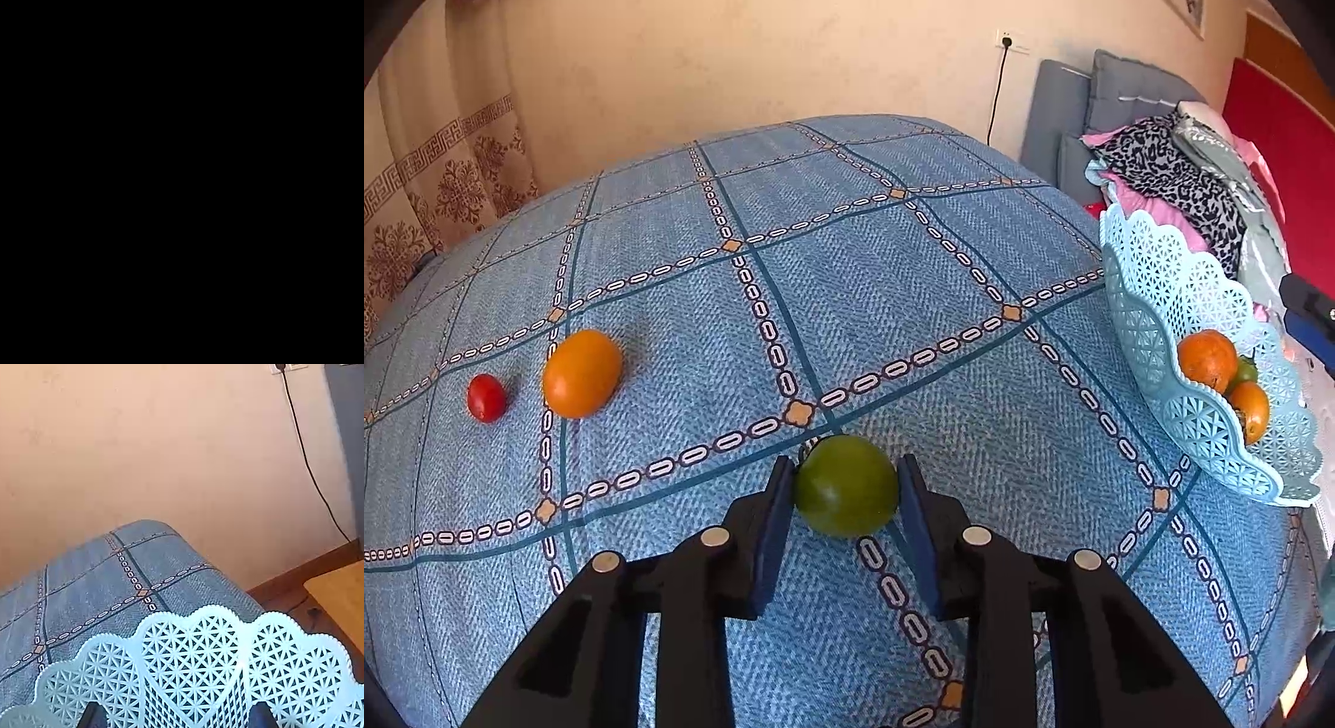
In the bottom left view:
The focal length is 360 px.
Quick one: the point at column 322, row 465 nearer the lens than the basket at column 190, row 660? no
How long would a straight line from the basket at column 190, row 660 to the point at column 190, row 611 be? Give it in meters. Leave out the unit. 0.098
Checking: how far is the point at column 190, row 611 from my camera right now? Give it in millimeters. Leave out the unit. 334
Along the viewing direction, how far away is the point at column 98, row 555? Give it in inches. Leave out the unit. 20.9
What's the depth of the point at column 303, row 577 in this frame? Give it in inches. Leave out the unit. 61.6
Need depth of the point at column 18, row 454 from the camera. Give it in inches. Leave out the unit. 43.8
